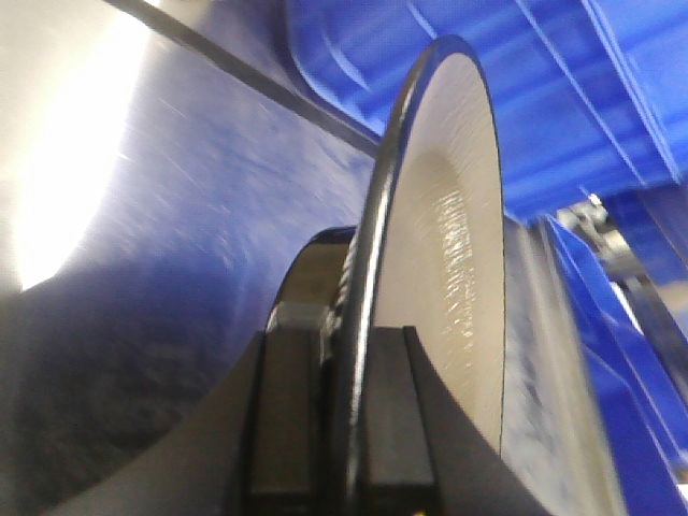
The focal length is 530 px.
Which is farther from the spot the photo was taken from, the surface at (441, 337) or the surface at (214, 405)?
surface at (441, 337)
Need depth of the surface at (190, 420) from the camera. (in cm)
8.0
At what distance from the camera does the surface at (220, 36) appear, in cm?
28.8
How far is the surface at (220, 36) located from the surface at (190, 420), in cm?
25.2
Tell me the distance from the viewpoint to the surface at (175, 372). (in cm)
20.3
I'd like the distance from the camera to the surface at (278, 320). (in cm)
10.4
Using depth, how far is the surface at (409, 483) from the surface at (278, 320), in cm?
4.2
